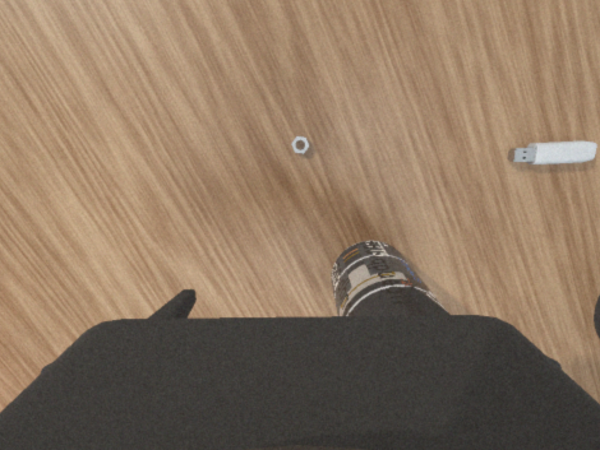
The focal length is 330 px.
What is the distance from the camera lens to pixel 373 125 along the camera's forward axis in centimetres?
20.5

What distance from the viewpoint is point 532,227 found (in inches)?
8.75

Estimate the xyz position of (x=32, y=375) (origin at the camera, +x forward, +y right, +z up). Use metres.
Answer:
(0.259, -0.216, -0.122)

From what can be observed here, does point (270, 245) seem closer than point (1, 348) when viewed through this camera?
Yes

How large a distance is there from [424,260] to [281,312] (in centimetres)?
10.9

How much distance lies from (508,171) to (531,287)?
87 millimetres

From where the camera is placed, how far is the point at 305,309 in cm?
24.0

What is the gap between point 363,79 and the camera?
0.650ft

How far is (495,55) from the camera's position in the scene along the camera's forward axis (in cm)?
19.4

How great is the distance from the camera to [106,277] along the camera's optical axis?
9.24 inches

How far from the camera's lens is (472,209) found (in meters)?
0.22

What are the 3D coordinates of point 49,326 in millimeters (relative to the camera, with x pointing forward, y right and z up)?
(246, -192, -78)

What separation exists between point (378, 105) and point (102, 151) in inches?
6.99

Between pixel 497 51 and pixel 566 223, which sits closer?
pixel 497 51

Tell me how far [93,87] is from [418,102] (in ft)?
0.65

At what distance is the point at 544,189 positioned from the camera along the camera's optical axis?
215 millimetres
